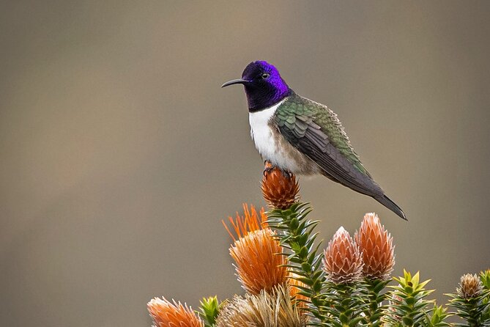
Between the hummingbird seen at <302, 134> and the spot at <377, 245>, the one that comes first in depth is the spot at <377, 245>.
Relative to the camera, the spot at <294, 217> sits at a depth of 39.5 cm.
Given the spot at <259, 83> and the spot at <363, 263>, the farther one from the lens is the spot at <259, 83>.
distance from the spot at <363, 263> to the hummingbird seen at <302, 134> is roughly 17.1 cm
